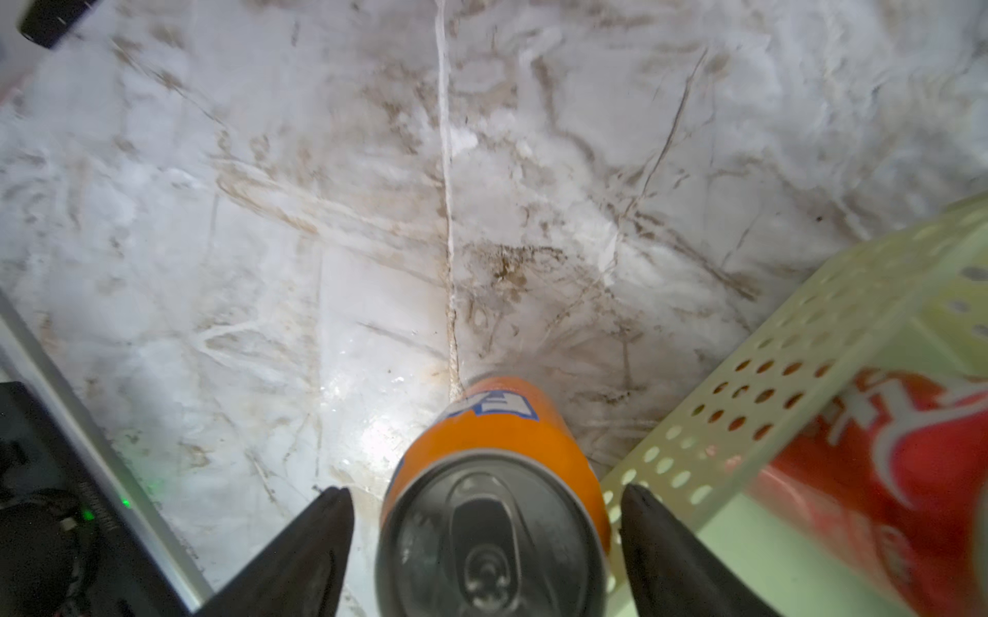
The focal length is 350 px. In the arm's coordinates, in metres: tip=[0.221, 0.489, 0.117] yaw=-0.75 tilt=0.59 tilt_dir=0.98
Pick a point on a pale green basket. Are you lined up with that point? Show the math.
Pale green basket: pixel (776, 342)
Going straight down, the gripper lands at: (489, 504)
Gap right in the image ≈ 0.123 m
Gap up in the image ≈ 0.044 m
Image right, in the arm's axes = (cos(yaw), sin(yaw)) = (cos(-0.75), sin(-0.75)) = (0.732, -0.682)
Image up, in the arm's axes = (-sin(yaw), cos(yaw)) = (0.682, 0.732)
Move = gap right · image right + gap up · image up = 0.123 · (0.732, -0.682) + 0.044 · (0.682, 0.732) = (0.120, -0.052) m
Goal = tip + move = (0.221, 0.489) + (0.120, -0.052) = (0.341, 0.437) m
Distance to move = √(0.120² + (-0.052)²) = 0.131 m
Lined up (within 0.02 m)? 0.131 ≥ 0.02, so no
